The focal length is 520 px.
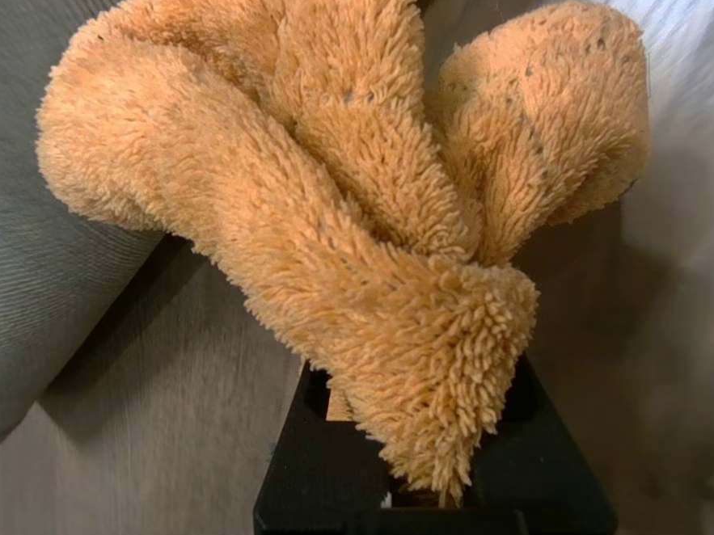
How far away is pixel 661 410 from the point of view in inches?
6.14

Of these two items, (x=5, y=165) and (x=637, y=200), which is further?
(x=5, y=165)

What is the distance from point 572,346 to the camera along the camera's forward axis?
0.549ft

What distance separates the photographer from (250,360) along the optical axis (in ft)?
0.856

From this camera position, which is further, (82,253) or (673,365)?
(82,253)

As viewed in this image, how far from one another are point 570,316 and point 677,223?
4.1 cm

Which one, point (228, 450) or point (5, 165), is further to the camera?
point (228, 450)

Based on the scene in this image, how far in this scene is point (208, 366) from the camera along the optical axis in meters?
0.280

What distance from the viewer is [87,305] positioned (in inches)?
10.32

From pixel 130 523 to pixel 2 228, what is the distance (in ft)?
0.806

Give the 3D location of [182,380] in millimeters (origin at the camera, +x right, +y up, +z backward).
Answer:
(-99, -64, -296)

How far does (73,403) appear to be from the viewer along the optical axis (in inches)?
15.10

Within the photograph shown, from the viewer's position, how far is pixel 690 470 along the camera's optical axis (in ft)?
0.505

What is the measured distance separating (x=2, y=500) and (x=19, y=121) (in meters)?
0.471

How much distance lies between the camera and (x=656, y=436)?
0.157 meters

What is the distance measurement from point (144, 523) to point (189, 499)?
0.222ft

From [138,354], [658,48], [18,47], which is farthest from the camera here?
[138,354]

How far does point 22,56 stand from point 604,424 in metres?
0.236

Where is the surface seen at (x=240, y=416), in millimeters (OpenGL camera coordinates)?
(-61, -78, -272)

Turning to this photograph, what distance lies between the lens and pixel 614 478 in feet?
0.540

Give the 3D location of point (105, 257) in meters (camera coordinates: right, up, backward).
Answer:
(-0.116, 0.005, -0.242)

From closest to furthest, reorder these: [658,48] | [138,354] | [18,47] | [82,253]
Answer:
[658,48]
[18,47]
[82,253]
[138,354]

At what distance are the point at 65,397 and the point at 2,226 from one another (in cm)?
21.9
